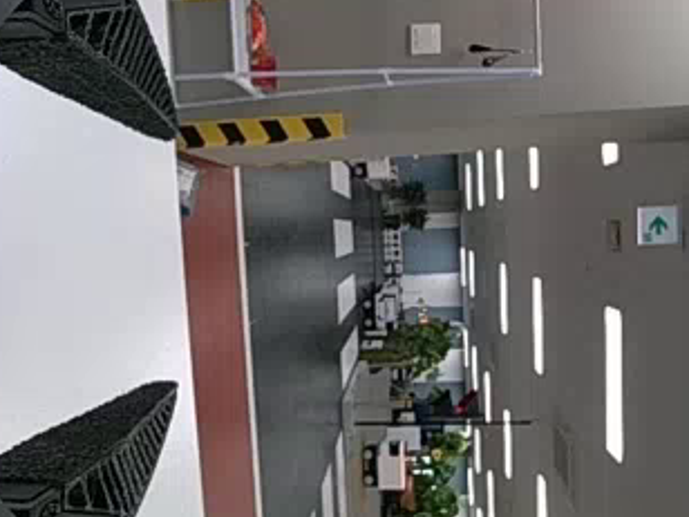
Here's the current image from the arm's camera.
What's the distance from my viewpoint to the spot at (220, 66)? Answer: Approx. 2.13 meters
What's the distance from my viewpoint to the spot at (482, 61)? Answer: Approx. 1.87 meters
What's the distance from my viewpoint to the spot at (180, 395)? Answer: Approx. 0.55 meters
